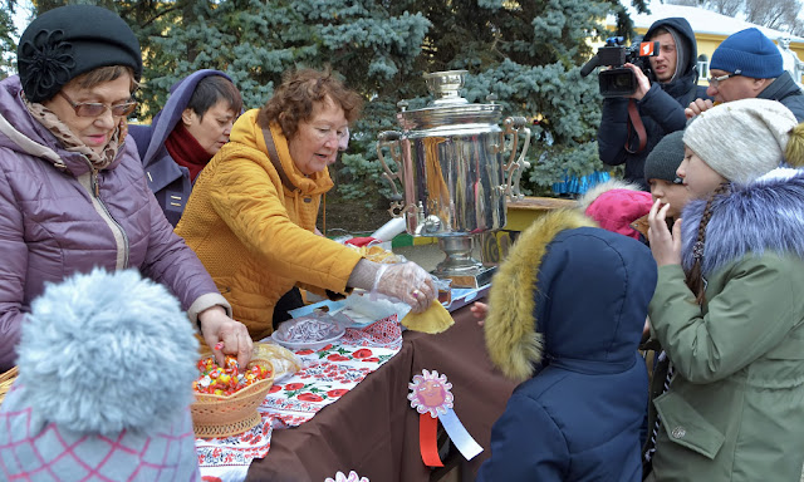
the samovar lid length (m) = 0.28
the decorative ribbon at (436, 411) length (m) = 0.23
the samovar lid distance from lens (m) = 2.36
